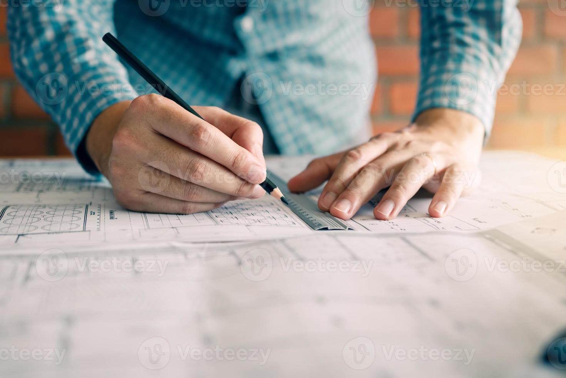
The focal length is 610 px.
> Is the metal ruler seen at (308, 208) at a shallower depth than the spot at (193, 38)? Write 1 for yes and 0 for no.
1
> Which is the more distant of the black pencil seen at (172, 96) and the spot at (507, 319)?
The black pencil seen at (172, 96).
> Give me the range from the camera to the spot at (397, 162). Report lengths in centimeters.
43.6 centimeters.
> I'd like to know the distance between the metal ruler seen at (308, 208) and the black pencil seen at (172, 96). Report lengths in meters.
0.118 meters.
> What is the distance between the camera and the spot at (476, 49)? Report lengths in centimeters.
54.1 centimeters.
